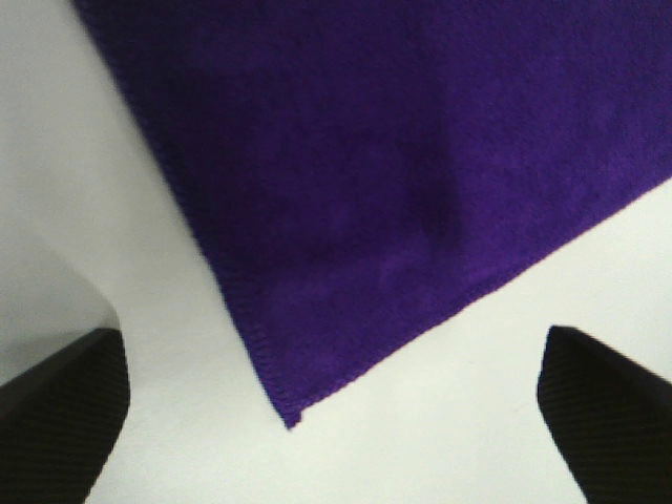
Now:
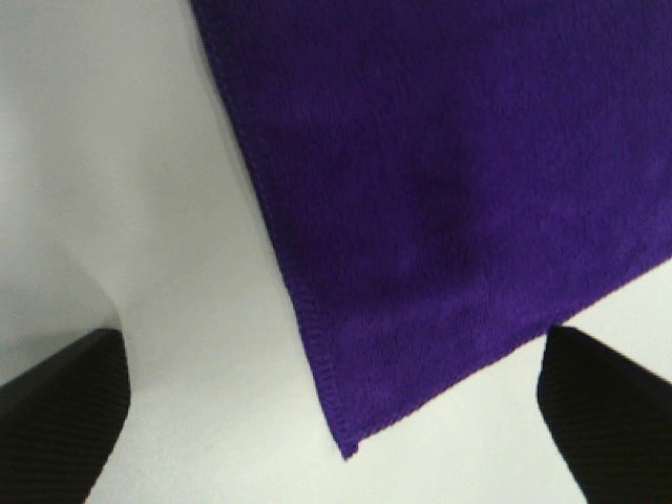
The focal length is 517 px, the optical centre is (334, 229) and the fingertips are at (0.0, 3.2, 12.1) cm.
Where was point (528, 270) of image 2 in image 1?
[472, 226]
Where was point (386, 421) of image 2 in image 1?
[331, 388]
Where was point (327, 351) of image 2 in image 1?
[256, 319]
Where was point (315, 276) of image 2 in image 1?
[234, 241]
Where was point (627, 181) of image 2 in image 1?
[574, 127]
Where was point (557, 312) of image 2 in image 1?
[506, 268]
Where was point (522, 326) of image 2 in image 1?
[470, 283]
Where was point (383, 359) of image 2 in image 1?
[322, 325]
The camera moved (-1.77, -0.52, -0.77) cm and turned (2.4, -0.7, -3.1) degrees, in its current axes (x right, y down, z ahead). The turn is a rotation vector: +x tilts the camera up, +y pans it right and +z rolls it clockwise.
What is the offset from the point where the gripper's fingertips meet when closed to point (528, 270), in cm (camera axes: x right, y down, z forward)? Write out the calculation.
Same point in image 1: (472, 226)
Lens distortion: small
With the camera's turn undone = (472, 226) rotated by (-2.4, 0.7, 3.1) degrees = (478, 255)
Shift in x = 478 − 528 = -50 px
Pixels from centre = 478 − 334 = 144 px
Depth = (focal length × move right − pixels from centre × move ahead) ÷ shift = (517 × (-1.77) − 144 × (-0.77)) ÷ (-50) = (-915.09 − (-110.88)) ÷ (-50) = -804.21 ÷ (-50) = 16.1 cm
Right of the camera = (x − centre x) × depth ÷ focal length = (528 − 334) × 16.1 ÷ 517 = 6.0 cm
Down from the camera = (y − centre y) × depth ÷ focal length = (270 − 229) × 16.1 ÷ 517 = 1.3 cm
Offset = (right, down, depth) − fingertips = (6.0, 1.3, 16.1) − (0.0, 3.2, 12.1) = (6.0, -1.9, 4.0) cm
Would closing now pinch that exact spot? no
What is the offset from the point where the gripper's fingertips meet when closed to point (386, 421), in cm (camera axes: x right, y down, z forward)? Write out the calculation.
Same point in image 1: (331, 388)
Lens distortion: small
With the camera's turn undone = (331, 388) rotated by (-2.4, 0.7, 3.1) degrees = (328, 412)
Shift in x = 328 − 386 = -58 px
Pixels from centre = 328 − 334 = -6 px
Depth = (focal length × move right − pixels from centre × move ahead) ÷ shift = (517 × (-1.77) − (-6) × (-0.77)) ÷ (-58) = (-915.09 − 4.62) ÷ (-58) = -919.71 ÷ (-58) = 15.9 cm
Right of the camera = (x − centre x) × depth ÷ focal length = (386 − 334) × 15.9 ÷ 517 = 1.6 cm
Down from the camera = (y − centre y) × depth ÷ focal length = (421 − 229) × 15.9 ÷ 517 = 5.9 cm
Offset = (right, down, depth) − fingertips = (1.6, 5.9, 15.9) − (0.0, 3.2, 12.1) = (1.6, 2.7, 3.8) cm
Would closing now pinch that exact spot? no
